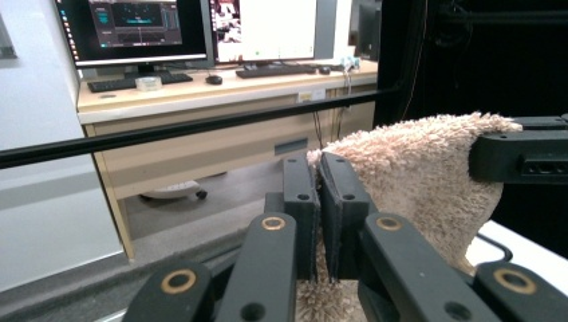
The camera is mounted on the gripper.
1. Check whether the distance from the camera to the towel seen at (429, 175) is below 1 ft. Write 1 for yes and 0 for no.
1
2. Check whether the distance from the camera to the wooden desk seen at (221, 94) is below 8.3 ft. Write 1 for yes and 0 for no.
1
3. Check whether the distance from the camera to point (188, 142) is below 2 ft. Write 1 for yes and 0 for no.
0
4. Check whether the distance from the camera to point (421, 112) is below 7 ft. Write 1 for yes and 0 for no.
1
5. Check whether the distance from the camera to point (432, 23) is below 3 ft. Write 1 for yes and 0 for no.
0
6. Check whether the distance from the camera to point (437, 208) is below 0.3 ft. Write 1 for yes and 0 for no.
0
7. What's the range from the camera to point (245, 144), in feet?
~4.8 ft
